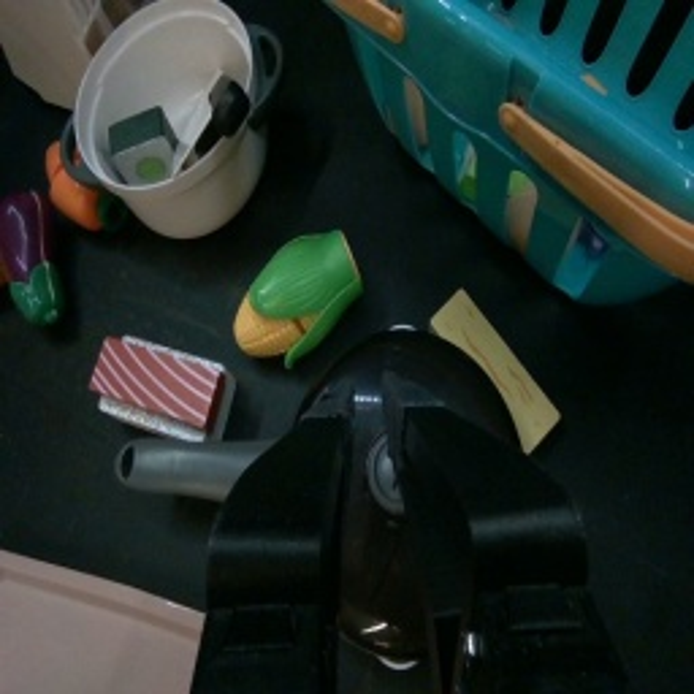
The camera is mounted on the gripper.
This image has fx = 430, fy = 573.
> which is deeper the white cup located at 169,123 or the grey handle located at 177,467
The white cup
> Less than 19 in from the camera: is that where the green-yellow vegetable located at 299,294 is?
Yes
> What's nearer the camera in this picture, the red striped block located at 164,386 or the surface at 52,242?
The red striped block located at 164,386
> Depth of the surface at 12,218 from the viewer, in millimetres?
285 mm
